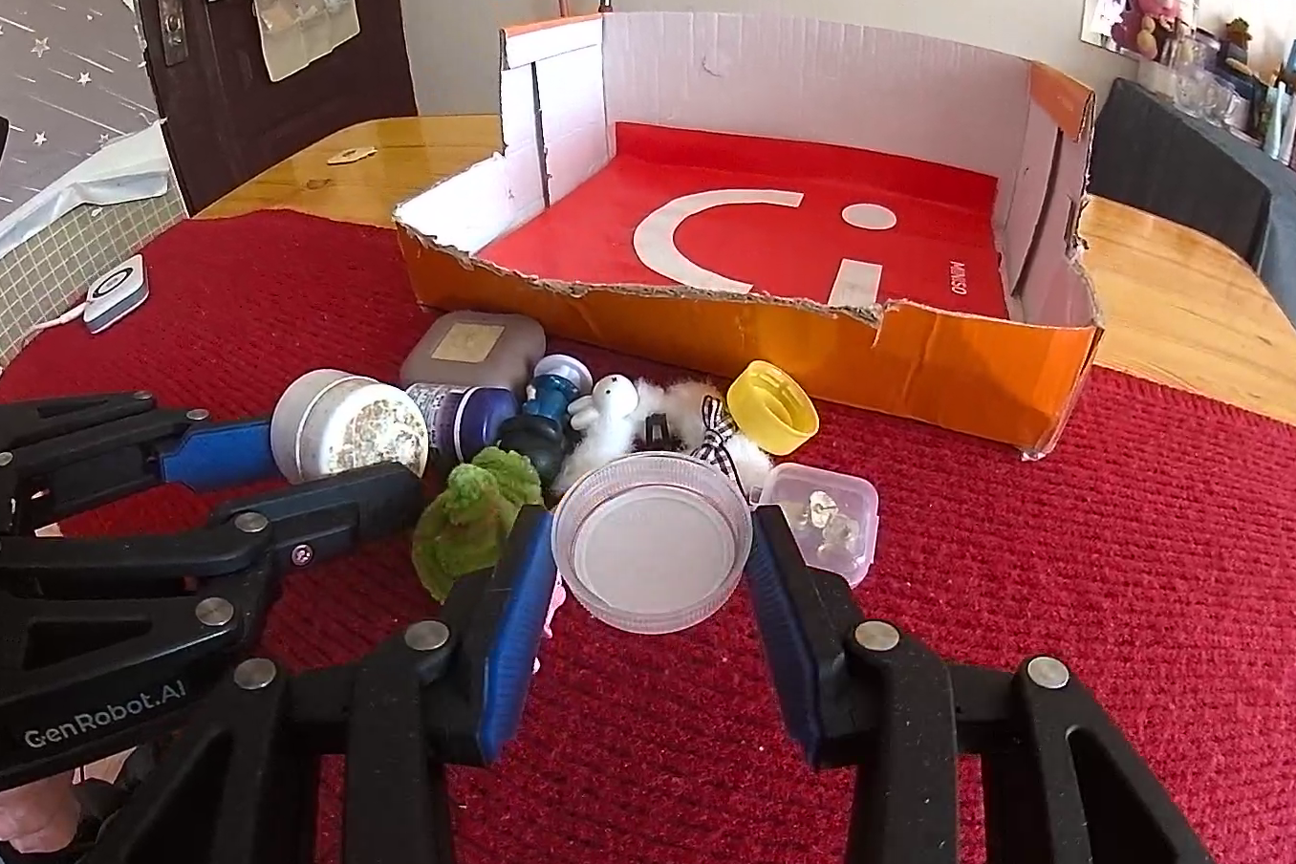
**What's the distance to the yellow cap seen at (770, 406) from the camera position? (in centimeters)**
18.1 cm

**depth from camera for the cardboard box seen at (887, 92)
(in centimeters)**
30.2 cm

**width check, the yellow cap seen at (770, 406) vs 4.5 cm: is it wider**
no

